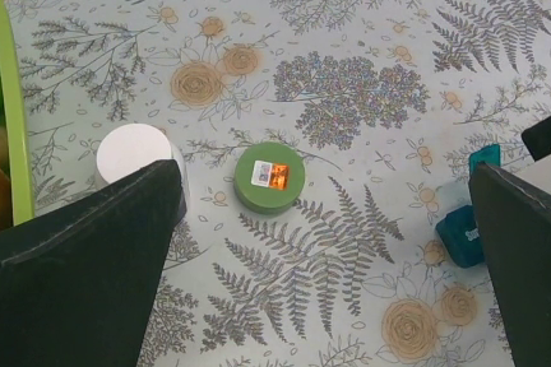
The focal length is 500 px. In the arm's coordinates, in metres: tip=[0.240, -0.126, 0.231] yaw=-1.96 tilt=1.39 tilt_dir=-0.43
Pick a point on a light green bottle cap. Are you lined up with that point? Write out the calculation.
Light green bottle cap: at (271, 173)
Where the gripper would land if lowered vertically: (255, 293)
Offset right in the picture ≈ 0.003 m
Offset up in the picture ≈ 0.077 m
Picture right, in the arm's axes = (cos(yaw), sin(yaw)) = (cos(-1.96), sin(-1.96)) = (-0.379, -0.925)
Picture up, in the arm's axes = (-sin(yaw), cos(yaw)) = (0.925, -0.379)
Move = offset right · picture right + offset up · picture up = 0.003 · (-0.379, -0.925) + 0.077 · (0.925, -0.379) = (0.070, -0.032) m
Goal = tip + move = (0.240, -0.126) + (0.070, -0.032) = (0.310, -0.158) m
Distance to move = √(0.070² + (-0.032)²) = 0.077 m
Lined up (within 0.02 m)? 0.077 ≥ 0.02, so no
